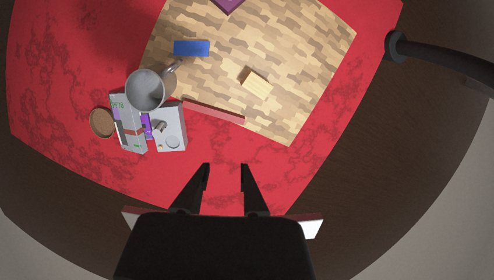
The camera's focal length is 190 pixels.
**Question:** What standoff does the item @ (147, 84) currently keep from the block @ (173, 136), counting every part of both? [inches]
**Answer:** roughly 0.4 inches

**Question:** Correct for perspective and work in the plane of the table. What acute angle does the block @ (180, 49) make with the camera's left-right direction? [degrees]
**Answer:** roughly 7 deg

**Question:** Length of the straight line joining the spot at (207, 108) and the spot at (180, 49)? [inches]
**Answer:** roughly 5.1 inches

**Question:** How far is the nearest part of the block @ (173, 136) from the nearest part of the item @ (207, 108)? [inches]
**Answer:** roughly 0.2 inches

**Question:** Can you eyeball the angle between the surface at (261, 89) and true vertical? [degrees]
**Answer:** roughly 90 deg

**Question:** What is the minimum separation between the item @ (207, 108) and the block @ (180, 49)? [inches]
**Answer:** roughly 3.5 inches

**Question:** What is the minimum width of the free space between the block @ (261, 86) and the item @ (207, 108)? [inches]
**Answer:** roughly 2.2 inches

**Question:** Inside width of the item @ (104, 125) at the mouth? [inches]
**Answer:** roughly 3.0 inches

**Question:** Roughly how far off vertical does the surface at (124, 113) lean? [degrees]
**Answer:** roughly 67 deg

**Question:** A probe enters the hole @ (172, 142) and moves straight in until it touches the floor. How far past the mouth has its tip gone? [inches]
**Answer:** roughly 0.2 inches

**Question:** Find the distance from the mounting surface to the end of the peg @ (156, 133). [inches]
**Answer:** roughly 1.7 inches

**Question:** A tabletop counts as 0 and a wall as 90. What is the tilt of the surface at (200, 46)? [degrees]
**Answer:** roughly 0 deg

